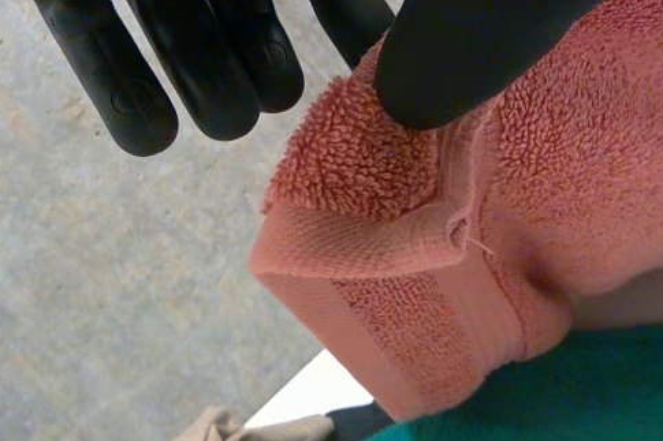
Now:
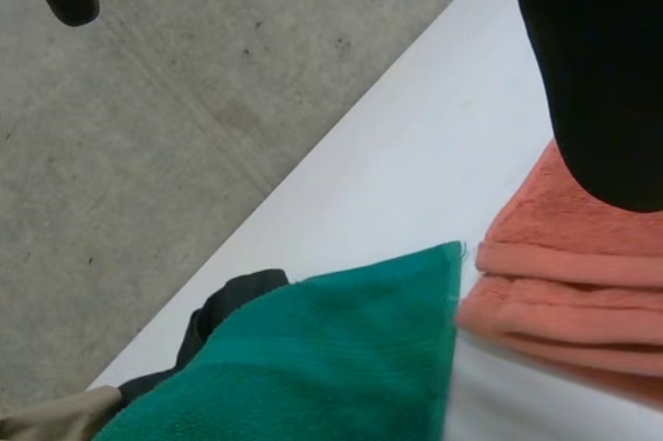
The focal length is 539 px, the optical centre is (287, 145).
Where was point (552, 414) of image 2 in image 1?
out of view
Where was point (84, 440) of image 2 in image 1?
out of view
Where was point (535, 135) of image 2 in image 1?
out of view
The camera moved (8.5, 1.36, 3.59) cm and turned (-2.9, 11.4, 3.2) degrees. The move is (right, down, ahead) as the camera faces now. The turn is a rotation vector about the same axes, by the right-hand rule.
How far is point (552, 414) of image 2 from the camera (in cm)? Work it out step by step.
In image 1: out of view, so can't triangulate
Depth by eye ~ 21.4 cm
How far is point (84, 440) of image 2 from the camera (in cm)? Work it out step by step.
In image 1: out of view, so can't triangulate
Depth by eye ~ 34.9 cm
